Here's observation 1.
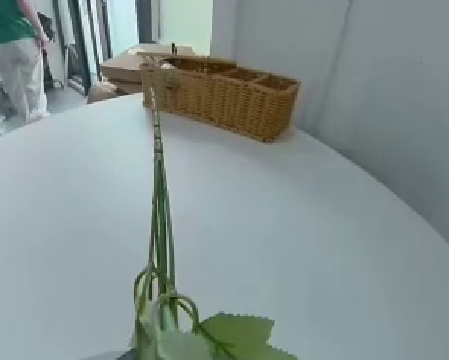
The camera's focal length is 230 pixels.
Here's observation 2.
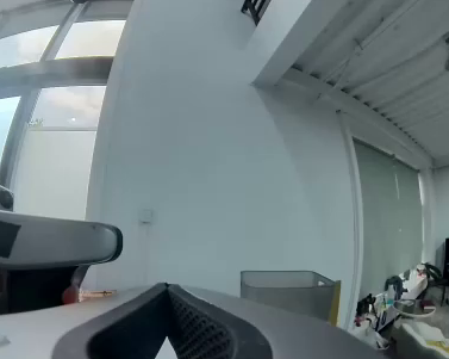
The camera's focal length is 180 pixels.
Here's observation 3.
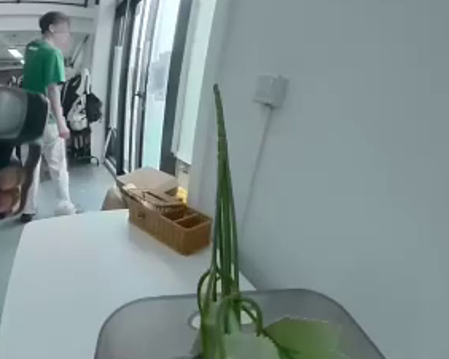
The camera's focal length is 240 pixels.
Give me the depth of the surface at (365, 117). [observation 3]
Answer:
roughly 50 centimetres
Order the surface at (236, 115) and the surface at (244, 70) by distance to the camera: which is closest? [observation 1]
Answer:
the surface at (236, 115)
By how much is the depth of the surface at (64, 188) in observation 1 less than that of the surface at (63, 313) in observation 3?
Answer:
13 centimetres
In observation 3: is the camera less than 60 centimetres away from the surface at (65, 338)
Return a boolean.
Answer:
true
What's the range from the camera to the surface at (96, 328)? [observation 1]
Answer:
roughly 14 centimetres
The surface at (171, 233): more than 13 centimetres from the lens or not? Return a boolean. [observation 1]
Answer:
true
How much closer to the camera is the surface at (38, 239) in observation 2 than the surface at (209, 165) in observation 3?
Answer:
93 centimetres
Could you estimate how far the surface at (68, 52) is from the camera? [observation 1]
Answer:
roughly 307 centimetres
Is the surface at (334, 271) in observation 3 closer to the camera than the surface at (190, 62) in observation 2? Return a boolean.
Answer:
true
